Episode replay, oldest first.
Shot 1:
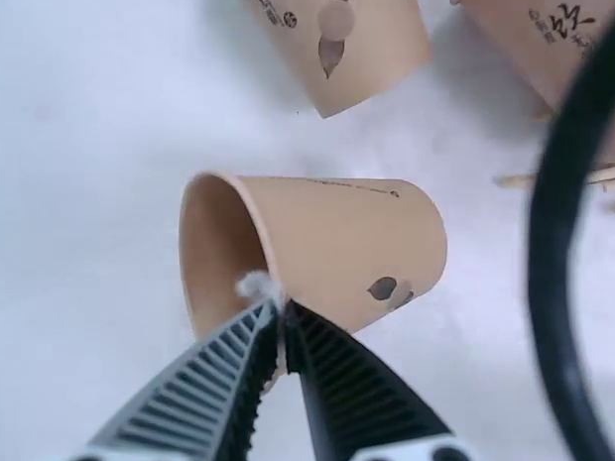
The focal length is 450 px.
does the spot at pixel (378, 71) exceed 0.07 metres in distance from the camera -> Yes
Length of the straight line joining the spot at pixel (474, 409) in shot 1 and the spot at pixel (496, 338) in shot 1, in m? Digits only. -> 0.051
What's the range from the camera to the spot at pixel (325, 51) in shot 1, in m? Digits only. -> 0.170
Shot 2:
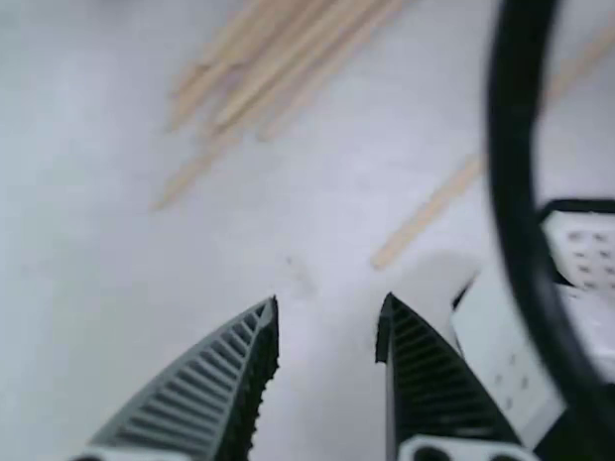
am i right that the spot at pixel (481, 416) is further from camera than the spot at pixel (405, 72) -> No
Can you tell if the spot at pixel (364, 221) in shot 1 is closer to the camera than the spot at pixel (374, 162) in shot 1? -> Yes
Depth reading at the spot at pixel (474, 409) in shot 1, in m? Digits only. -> 0.275
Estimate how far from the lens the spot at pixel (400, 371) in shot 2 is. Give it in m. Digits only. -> 0.101
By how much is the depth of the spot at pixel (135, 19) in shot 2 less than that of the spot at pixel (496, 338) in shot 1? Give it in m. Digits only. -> 0.052
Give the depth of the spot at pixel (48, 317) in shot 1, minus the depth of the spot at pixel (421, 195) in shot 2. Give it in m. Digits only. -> 0.066
